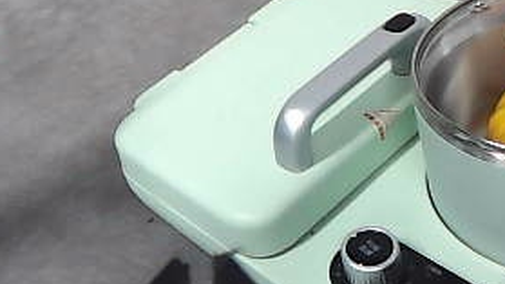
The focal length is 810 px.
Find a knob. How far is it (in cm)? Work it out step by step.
Position in the image: (370, 254)
Opposite edges: (343, 261), (402, 261)
Span in pixels = 402 - 343 = 59 px
Real span ≈ 3.2 cm
Distance = focal length · real span / span in pixels = 810 · 3.2 / 59 = 43.9 cm
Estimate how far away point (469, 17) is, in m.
0.487
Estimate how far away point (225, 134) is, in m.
0.547
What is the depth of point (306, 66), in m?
0.583
